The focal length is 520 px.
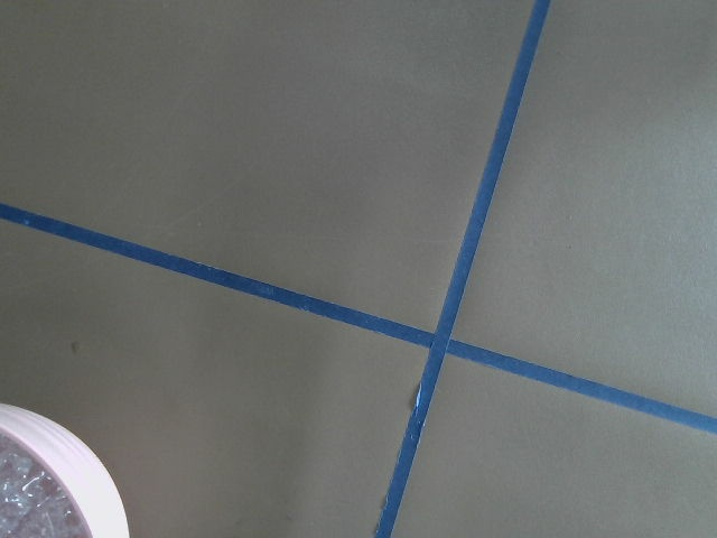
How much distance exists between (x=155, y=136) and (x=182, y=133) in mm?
18

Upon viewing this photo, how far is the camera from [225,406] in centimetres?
34.3

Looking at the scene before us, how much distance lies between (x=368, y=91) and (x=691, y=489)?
0.341 m

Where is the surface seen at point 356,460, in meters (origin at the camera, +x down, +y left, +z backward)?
(0.127, 0.002, -0.341)

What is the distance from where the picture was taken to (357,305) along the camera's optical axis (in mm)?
345

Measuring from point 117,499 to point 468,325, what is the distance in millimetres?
237

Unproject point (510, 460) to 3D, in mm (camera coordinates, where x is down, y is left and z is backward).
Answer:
(127, -99, -341)

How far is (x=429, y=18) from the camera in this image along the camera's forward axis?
1.153ft

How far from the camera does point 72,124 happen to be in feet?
1.149

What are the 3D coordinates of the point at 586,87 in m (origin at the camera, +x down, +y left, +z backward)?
(-0.121, -0.153, -0.349)

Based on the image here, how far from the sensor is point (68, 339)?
1.133 feet

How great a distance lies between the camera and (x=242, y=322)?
13.59 inches

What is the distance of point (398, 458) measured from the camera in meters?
0.341

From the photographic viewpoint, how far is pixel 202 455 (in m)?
0.342

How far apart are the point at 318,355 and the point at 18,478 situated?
18.8 centimetres

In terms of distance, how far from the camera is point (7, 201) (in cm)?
34.9

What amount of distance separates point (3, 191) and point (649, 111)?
439 millimetres

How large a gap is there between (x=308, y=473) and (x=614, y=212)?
0.267 m
